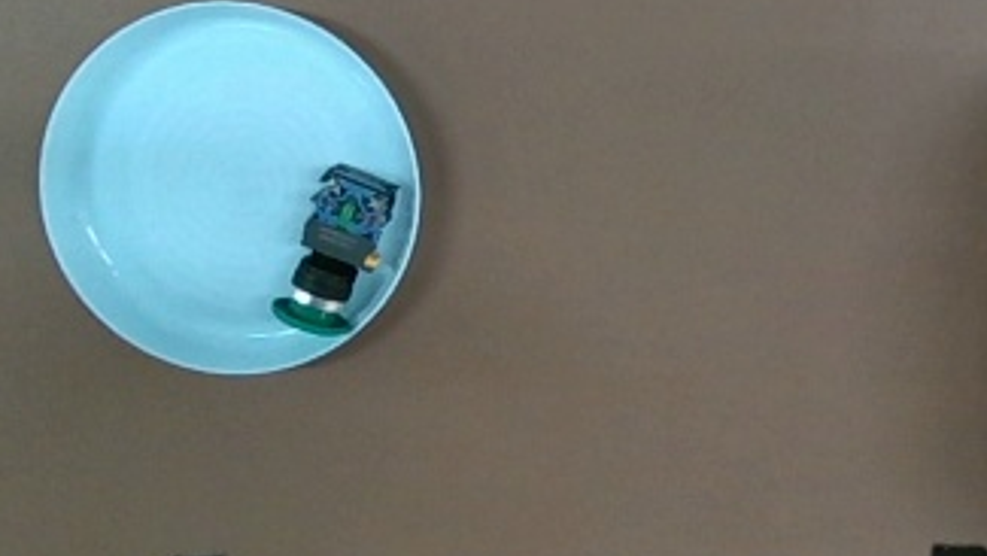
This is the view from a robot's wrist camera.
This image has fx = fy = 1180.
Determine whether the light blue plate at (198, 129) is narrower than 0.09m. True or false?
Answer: False.
